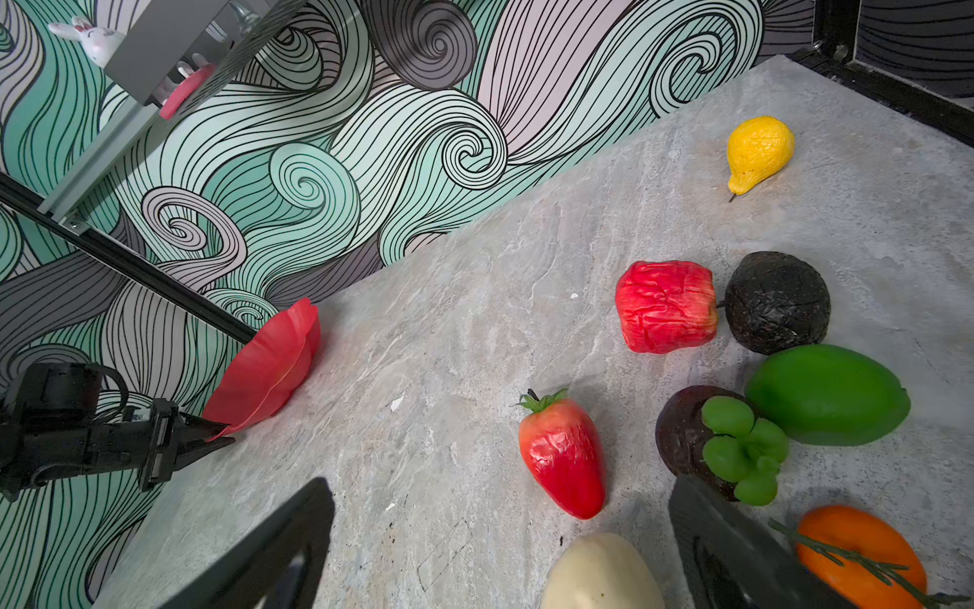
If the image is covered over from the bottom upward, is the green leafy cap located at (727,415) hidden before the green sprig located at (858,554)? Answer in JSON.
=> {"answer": "no"}
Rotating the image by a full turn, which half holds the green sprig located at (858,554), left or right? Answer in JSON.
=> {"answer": "right"}
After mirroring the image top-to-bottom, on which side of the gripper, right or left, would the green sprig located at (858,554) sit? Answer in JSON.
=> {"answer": "right"}
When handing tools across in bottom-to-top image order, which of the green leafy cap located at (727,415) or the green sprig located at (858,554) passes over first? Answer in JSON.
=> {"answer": "the green sprig"}
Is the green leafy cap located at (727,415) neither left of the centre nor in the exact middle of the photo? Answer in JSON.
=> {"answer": "yes"}
